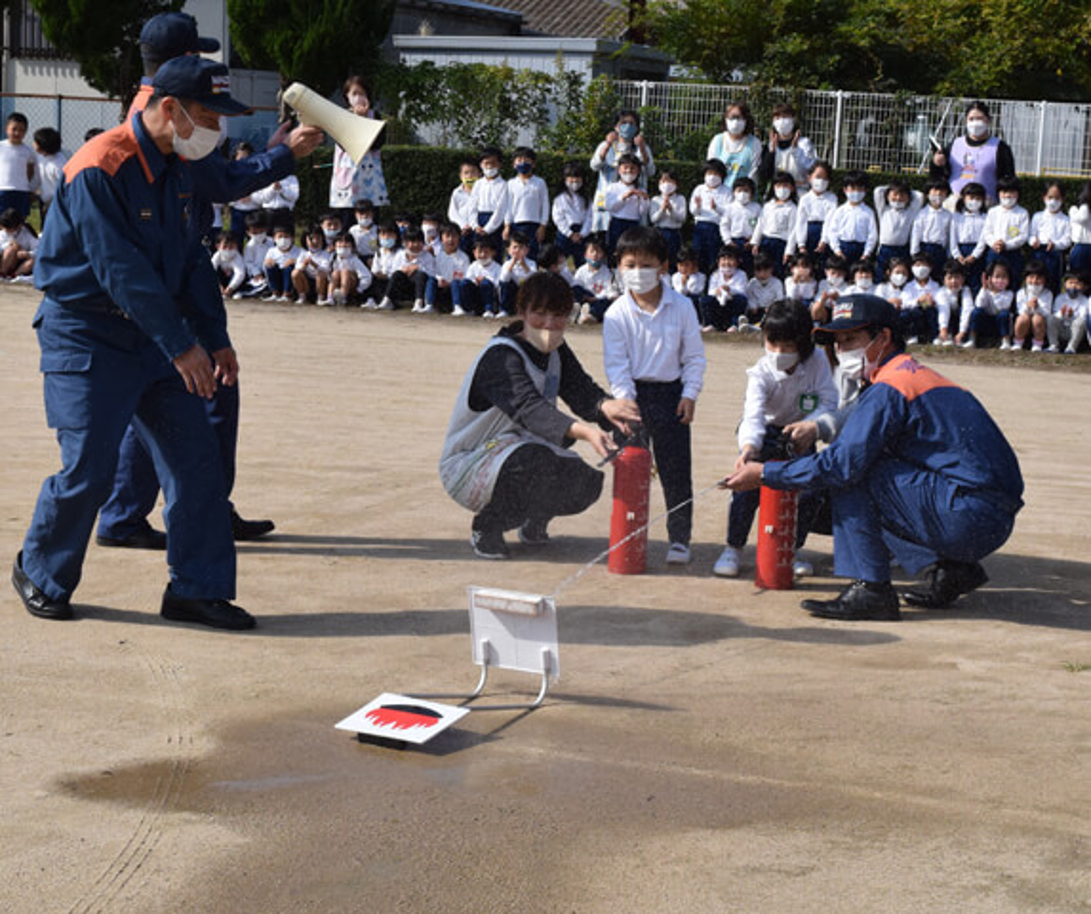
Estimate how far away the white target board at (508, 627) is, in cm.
490.2
